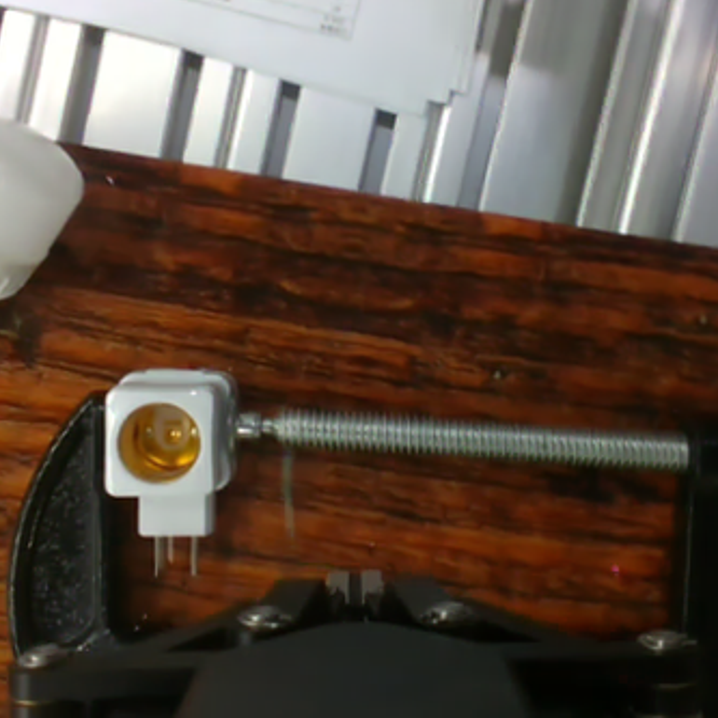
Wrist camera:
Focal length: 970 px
In reality, the white socket block at pixel (199, 391) is 4.7 centimeters wide.
The photo places the white socket block at pixel (199, 391) at a depth of 34.8 centimeters.
